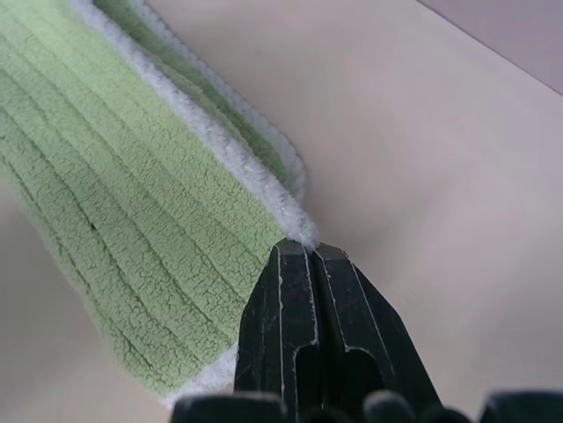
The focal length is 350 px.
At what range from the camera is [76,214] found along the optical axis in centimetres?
12.7

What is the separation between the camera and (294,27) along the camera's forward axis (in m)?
0.196

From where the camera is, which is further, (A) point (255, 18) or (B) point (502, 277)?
(A) point (255, 18)

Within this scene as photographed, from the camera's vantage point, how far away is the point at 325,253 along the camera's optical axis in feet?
0.275

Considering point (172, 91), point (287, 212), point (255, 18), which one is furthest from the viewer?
point (255, 18)

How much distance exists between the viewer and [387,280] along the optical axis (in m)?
0.151

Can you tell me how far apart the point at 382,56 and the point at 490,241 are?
112mm

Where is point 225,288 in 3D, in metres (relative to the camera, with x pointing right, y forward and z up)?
(-0.016, 0.109, -0.025)

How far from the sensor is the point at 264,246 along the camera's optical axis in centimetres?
11.0

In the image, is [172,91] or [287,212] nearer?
[287,212]

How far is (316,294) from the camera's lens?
0.070 m

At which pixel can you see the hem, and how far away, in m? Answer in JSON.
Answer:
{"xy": [254, 176], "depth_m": 0.110}

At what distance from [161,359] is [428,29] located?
0.709 ft

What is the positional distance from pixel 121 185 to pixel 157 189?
15mm

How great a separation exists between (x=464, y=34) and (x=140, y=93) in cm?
18.2

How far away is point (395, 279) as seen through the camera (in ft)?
0.496

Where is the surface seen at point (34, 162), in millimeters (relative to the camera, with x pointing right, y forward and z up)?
(-96, 137, 19)

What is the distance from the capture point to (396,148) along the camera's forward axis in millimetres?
173
